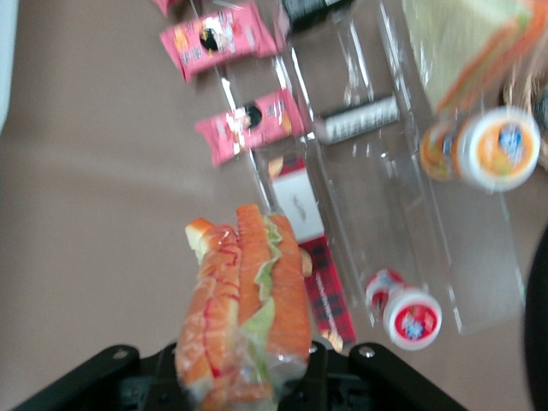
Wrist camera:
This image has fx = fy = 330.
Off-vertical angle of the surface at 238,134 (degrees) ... 86
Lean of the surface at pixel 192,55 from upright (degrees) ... 83
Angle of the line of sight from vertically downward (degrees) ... 9
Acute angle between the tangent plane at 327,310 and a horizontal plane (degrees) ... 1
